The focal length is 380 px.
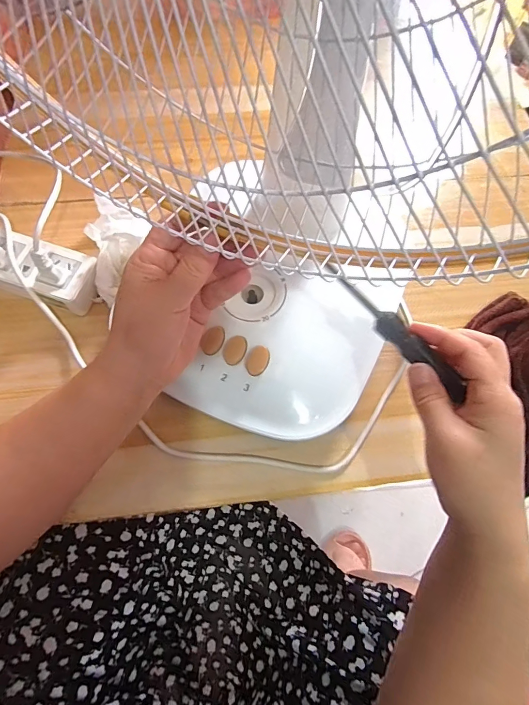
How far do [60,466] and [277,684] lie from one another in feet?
0.945

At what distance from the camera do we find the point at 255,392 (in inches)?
12.59

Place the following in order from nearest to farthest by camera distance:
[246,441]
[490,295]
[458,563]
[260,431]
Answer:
[458,563] < [260,431] < [246,441] < [490,295]

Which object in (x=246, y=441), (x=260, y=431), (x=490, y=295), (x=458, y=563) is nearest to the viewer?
(x=458, y=563)

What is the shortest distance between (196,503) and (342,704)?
0.623 feet

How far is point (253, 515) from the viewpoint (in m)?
0.439

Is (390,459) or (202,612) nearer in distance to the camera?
(390,459)

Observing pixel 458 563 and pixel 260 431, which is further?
pixel 260 431

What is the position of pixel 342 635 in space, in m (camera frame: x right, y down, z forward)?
(0.068, 0.244, 0.331)

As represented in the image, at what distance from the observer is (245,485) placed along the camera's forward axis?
342 millimetres

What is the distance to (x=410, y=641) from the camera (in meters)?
0.266

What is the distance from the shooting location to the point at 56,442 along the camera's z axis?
25.7 centimetres

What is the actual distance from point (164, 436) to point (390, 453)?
8.10 inches

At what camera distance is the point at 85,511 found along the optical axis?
0.330 m

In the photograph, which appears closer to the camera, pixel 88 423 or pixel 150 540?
pixel 88 423

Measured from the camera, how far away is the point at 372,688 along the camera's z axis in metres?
0.292

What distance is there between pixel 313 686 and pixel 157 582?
17.0 cm

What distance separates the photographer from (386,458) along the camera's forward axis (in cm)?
34.8

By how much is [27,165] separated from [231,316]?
1.162 ft

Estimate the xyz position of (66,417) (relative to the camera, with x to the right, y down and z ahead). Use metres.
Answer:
(-0.132, 0.043, 0.254)

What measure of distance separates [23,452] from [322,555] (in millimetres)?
292

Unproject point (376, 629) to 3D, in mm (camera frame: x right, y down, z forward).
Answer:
(93, 231, 318)

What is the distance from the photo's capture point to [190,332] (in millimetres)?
291
